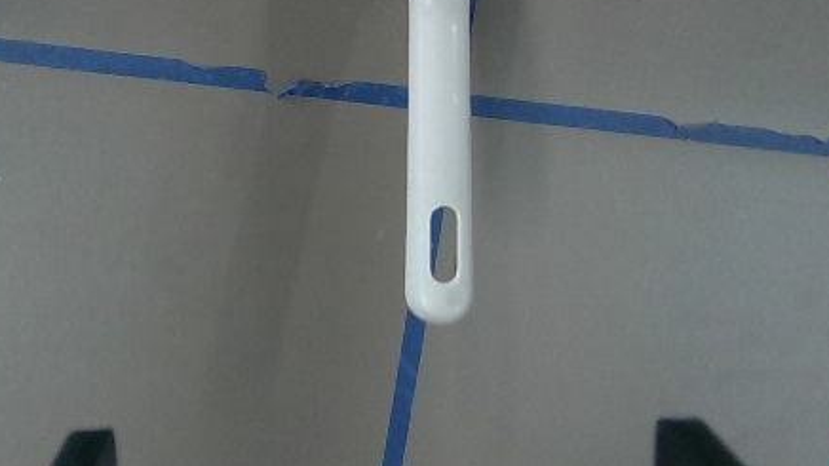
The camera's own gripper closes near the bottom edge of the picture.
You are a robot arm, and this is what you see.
For a straight-on approach to the brush handle at (438, 71), what lateral and vertical repositioning does the gripper need first? No need to be exact. Don't use digits.
right three centimetres / up six centimetres
Where along the depth axis is the brush handle at (438, 71), counting from the camera? No need to be exact. Don't use digits.
thirty-three centimetres
